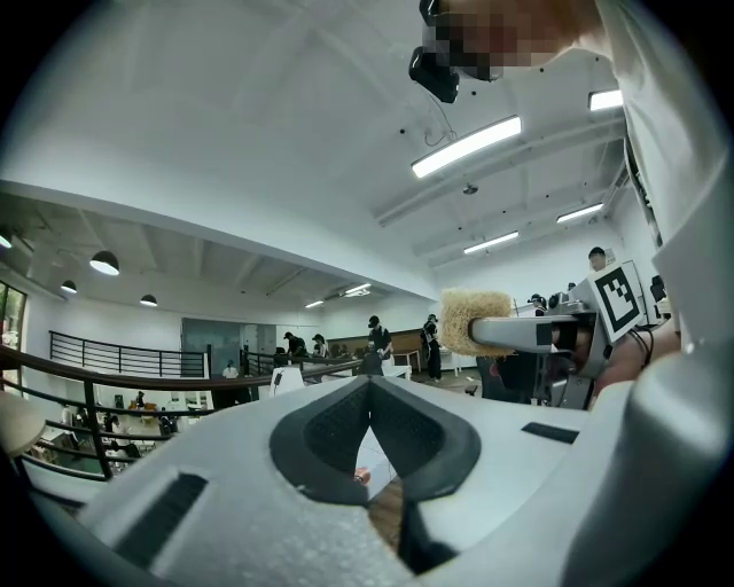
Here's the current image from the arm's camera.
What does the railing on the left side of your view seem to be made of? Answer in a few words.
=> Dark metal, it seems
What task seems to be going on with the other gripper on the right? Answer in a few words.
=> Holding a tan, fuzzy block
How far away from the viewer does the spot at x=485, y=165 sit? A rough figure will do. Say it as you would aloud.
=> Seven feet
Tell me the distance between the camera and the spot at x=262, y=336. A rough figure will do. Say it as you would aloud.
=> Nineteen feet
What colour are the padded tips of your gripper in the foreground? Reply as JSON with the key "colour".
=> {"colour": "black"}
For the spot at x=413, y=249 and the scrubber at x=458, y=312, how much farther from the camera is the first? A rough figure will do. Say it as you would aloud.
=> Fourteen feet
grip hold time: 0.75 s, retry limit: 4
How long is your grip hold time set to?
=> Your grip hold time is set to 0.75 s.
